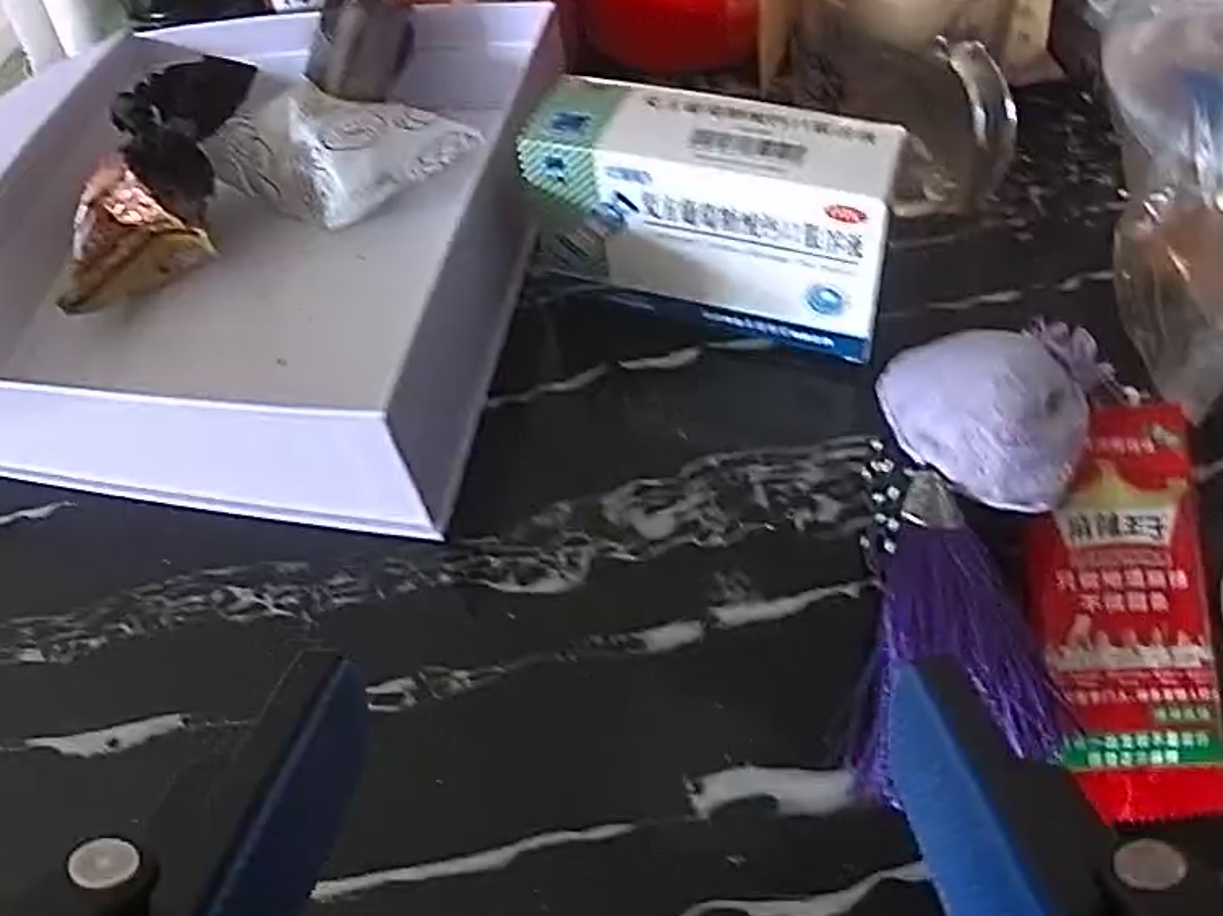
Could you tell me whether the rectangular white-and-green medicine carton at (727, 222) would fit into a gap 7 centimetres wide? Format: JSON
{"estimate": false}
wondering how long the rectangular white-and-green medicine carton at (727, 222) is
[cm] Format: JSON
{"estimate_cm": 13.4}
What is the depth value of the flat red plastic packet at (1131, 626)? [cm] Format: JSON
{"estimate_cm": 28.2}
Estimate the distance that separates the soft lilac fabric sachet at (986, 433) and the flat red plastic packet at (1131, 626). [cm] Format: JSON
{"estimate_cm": 7.9}
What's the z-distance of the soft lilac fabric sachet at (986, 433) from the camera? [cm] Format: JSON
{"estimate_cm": 29.8}
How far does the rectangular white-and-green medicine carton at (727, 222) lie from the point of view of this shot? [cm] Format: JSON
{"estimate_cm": 34.7}
